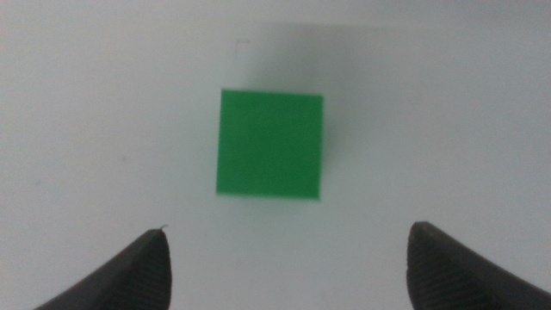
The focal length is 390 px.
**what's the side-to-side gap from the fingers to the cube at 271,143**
Left by 0.6 centimetres.

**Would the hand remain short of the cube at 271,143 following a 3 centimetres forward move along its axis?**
Yes.

